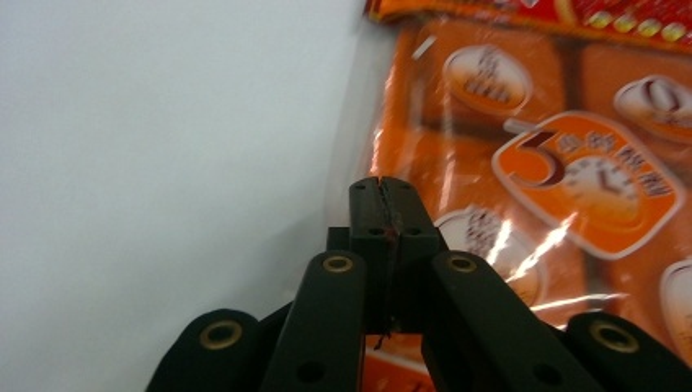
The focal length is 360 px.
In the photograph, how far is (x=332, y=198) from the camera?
0.135 meters

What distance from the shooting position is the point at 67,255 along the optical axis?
0.397 feet

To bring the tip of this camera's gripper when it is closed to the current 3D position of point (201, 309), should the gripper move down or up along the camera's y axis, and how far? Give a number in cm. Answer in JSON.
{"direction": "down", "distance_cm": 2.9}

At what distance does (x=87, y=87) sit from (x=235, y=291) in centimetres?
12.0

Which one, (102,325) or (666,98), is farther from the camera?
(666,98)

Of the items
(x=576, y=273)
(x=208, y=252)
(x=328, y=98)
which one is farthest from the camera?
(x=328, y=98)

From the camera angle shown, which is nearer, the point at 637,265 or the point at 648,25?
the point at 637,265

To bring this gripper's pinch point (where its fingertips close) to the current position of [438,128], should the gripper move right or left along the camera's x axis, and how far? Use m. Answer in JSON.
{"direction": "right", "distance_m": 0.024}

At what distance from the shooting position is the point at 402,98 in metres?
0.142

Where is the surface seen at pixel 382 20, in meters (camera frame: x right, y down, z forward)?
(0.018, -0.086, 0.173)

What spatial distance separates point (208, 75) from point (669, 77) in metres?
0.196

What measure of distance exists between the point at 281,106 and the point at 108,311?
10.0cm

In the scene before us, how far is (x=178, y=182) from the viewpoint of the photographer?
5.35 inches

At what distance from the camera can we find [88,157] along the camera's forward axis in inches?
5.51

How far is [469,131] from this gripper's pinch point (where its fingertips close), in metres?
0.048

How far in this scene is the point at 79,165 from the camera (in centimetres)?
13.8

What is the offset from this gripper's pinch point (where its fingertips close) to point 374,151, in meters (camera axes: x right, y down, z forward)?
(0.001, -0.025, 0.022)

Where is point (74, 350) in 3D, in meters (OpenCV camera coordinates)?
(-0.083, 0.047, 0.107)

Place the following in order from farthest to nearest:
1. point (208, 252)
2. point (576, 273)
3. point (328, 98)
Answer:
point (328, 98)
point (208, 252)
point (576, 273)

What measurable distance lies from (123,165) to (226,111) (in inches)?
1.80

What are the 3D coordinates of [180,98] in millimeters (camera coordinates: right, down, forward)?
(-73, -43, 156)

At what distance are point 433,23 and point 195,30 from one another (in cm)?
11.7

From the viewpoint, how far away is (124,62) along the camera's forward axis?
0.543 ft

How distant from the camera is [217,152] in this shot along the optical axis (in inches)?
5.63

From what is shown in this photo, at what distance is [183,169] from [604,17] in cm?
21.4

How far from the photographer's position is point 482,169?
0.118 m

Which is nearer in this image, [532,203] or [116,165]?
[532,203]
